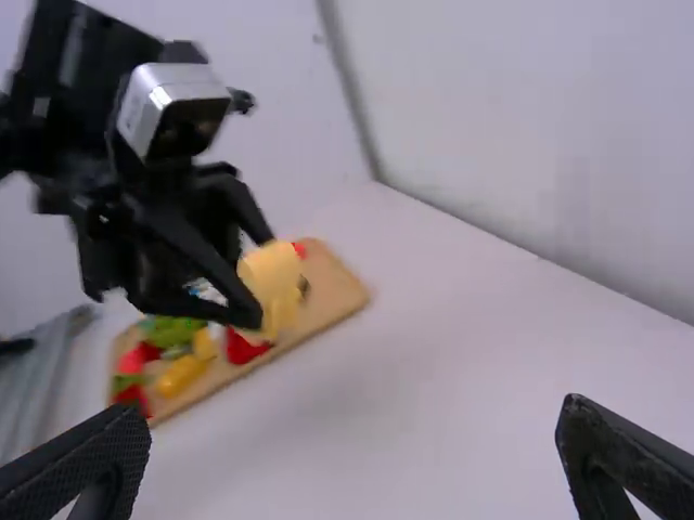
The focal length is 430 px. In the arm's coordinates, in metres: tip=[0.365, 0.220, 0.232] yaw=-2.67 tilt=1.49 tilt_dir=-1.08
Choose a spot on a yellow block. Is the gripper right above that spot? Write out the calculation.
Yellow block: pixel (271, 278)
Where the gripper would land: below the image
Gap right in the image ≈ -0.052 m
Gap up in the image ≈ 0.125 m
Image right, in the arm's axes = (cos(yaw), sin(yaw)) = (cos(-2.67), sin(-2.67)) = (-0.891, -0.454)
Image up, in the arm's axes = (-sin(yaw), cos(yaw)) = (0.454, -0.891)
Move = gap right × image right + gap up × image up = -0.052 × (-0.891, -0.454) + 0.125 × (0.454, -0.891) = (0.103, -0.088) m
Target = tip + move = (0.365, 0.220) + (0.103, -0.088) = (0.468, 0.132) m
Distance to move = √(0.103² + (-0.088)²) = 0.135 m
Lined up (within 0.02 m)? 0.135 ≥ 0.02, so no
